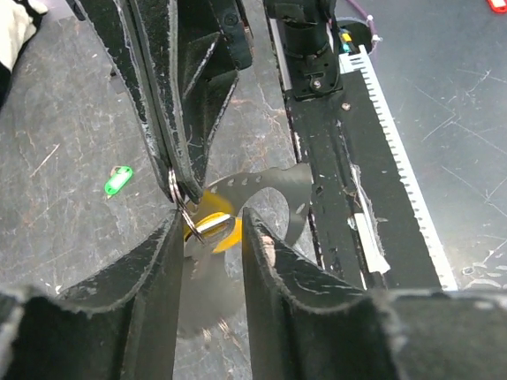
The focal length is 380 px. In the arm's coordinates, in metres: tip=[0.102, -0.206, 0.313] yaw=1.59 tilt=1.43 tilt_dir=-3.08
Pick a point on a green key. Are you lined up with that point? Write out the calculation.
Green key: pixel (118, 180)
Where the gripper would land if lowered vertically: (289, 331)
Gap right in the picture: about -0.222 m
Gap up in the picture: about 0.212 m
Picture right, in the arm's axes = (cos(yaw), sin(yaw)) = (cos(1.59), sin(1.59)) = (-0.019, 1.000)
Picture up, in the arm's axes = (-sin(yaw), cos(yaw)) = (-1.000, -0.019)
Move = gap right * picture right + gap up * picture up = -0.222 * (-0.019, 1.000) + 0.212 * (-1.000, -0.019) = (-0.208, -0.226) m
Target = tip + move = (0.102, -0.206) + (-0.208, -0.226) = (-0.106, -0.432) m
Length of the move = sqrt((-0.208)^2 + (-0.226)^2) = 0.307 m
Lined up (within 0.02 m)? 0.307 >= 0.02, so no
